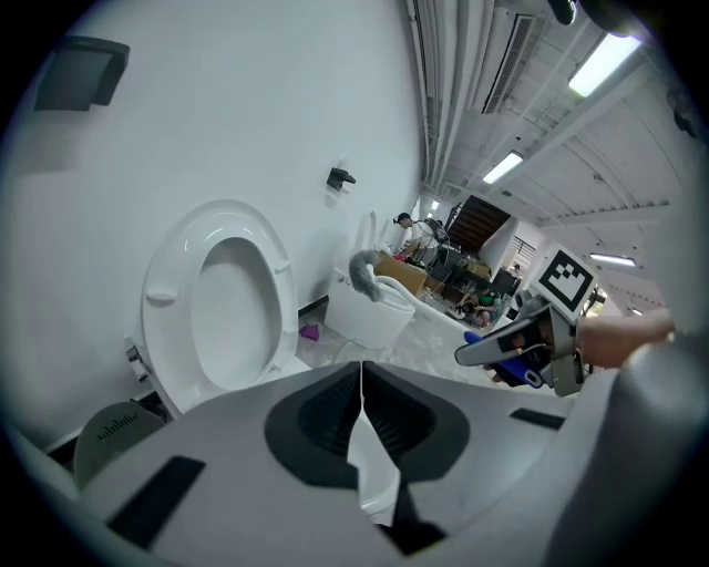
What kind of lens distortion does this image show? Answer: Wide-angle fisheye distortion
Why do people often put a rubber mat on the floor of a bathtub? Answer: It helps keep them from slipping on the wet surface.
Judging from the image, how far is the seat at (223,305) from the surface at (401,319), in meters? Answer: about 1.12 metres
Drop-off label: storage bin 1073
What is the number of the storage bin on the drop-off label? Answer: The storage bin number is 1073.
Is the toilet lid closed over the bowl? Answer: No, it's raised
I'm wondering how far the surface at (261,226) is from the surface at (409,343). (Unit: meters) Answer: about 1.65 metres
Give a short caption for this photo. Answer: Gripper camera view beside a toilet
